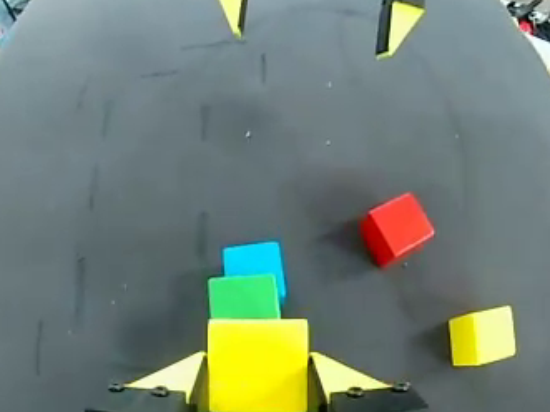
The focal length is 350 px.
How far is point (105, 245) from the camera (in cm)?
22.2
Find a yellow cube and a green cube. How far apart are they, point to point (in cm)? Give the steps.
Yellow cube: pixel (482, 334), depth: about 16.1 cm
Green cube: pixel (235, 296), depth: about 14.8 cm
Gap across the image: about 14.1 cm
Depth gap = 16.1 - 14.8 = 1.3 cm
Distance = sqrt(gap across the image^2 + depth gap^2) = sqrt(14.1^2 + 1.3^2) = 14.2 cm
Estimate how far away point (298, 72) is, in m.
0.270
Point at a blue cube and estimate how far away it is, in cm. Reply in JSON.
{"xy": [261, 258], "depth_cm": 18.3}
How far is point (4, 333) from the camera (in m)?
0.200
